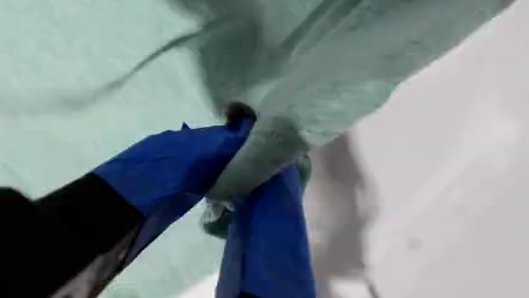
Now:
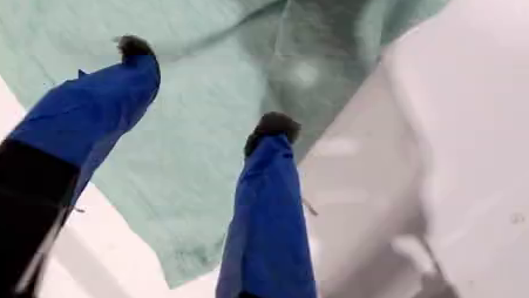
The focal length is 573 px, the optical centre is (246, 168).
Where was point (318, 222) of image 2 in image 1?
hidden
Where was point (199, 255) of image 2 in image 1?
out of view
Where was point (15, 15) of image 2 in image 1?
out of view
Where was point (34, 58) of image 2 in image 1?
out of view
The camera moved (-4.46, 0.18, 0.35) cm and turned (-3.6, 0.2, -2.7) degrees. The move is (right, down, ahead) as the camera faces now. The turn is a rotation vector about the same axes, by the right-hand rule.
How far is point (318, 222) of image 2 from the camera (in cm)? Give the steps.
Match in image 1: hidden, so can't triangulate
Depth by eye ≈ 31.6 cm
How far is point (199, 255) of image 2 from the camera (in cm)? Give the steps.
Match in image 1: out of view, so can't triangulate
Depth by eye ≈ 35.5 cm
